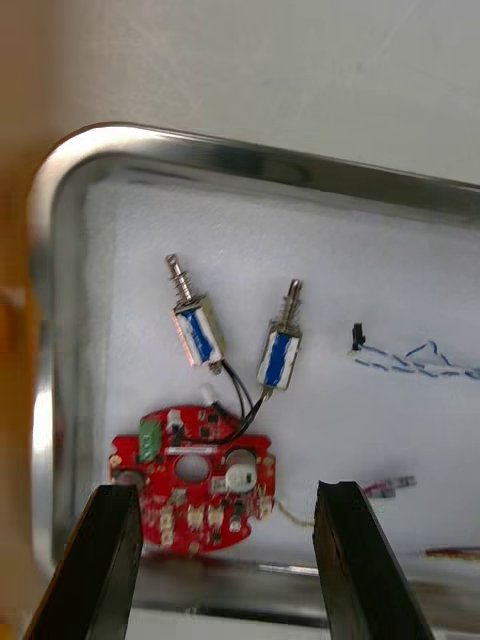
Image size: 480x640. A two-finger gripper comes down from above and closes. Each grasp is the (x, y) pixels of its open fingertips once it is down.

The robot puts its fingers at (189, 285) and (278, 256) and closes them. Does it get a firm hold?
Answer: No

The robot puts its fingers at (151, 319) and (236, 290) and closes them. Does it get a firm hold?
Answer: Yes

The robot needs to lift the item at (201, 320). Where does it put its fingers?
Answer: [[155, 316], [231, 292]]

